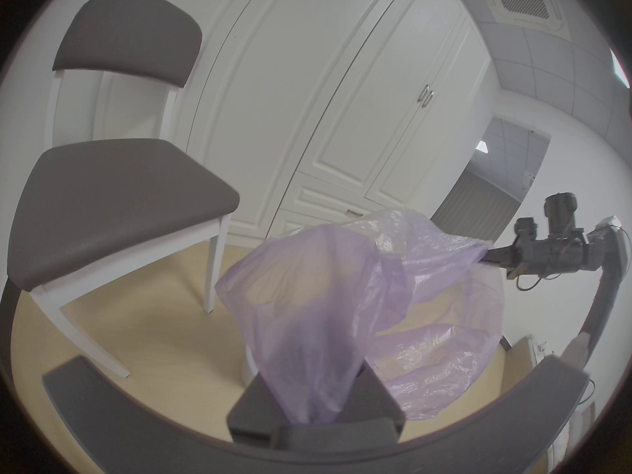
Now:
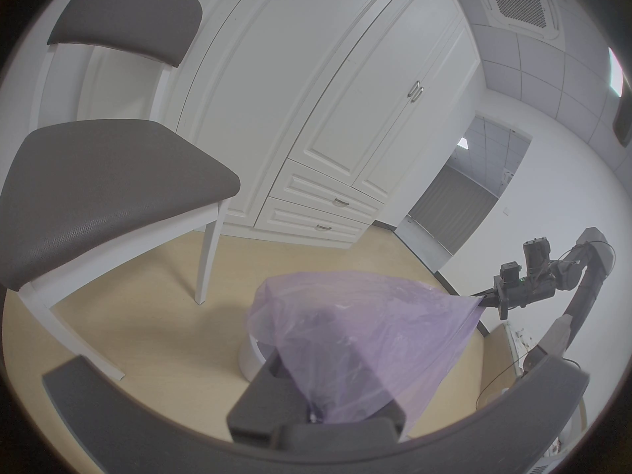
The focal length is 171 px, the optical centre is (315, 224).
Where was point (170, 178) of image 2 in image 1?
[168, 198]
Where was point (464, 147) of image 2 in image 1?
[484, 151]
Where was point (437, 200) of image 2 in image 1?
[458, 207]
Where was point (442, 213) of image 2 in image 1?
[464, 221]
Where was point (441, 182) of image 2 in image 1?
[462, 188]
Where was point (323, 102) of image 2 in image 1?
[329, 113]
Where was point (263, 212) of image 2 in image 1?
[274, 224]
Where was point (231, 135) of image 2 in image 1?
[240, 150]
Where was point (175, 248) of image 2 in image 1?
[188, 257]
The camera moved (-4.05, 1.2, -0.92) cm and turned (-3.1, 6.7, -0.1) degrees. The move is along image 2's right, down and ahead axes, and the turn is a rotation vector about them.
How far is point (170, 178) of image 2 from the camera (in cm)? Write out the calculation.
Match in image 1: (168, 198)
Lens distortion: too large to triangulate
Depth ~ 17.5 cm
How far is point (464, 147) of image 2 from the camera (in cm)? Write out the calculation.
Match in image 1: (484, 151)
Lens distortion: too large to triangulate
Depth ~ 361.3 cm
